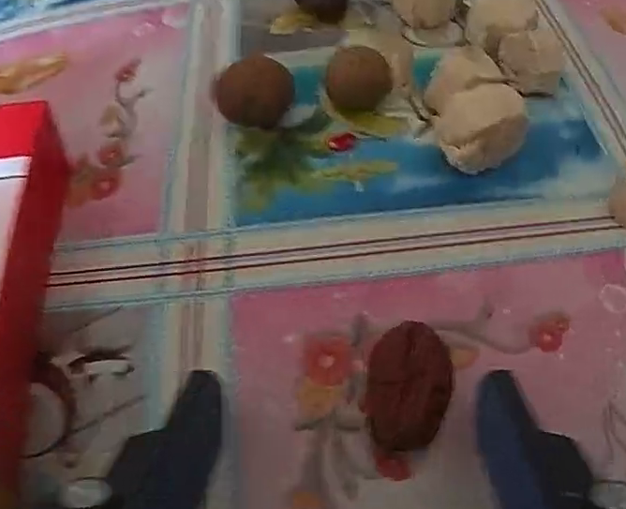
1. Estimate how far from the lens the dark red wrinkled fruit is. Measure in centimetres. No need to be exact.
12 cm
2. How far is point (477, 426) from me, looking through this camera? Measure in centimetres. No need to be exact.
12 cm
